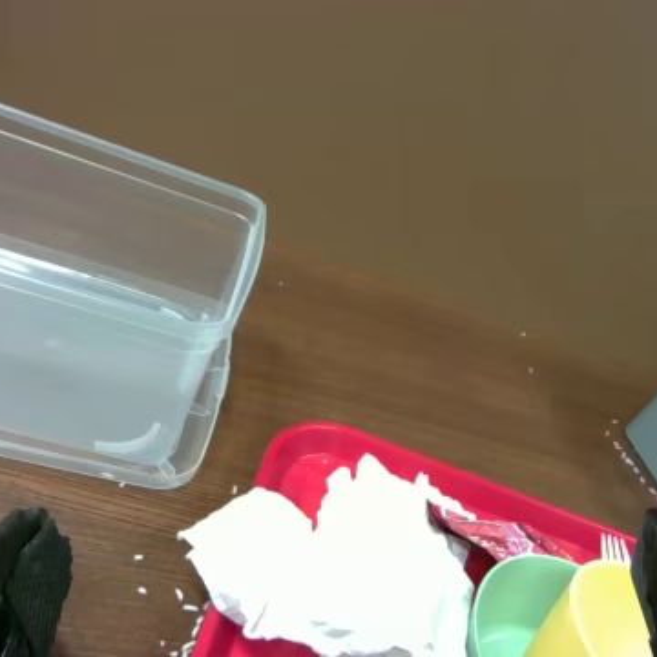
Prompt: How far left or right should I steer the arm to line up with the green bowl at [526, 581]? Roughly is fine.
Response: right: 9 cm

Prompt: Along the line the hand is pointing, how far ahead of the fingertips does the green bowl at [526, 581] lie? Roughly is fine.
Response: 14 cm

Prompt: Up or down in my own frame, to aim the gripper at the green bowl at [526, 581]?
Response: down

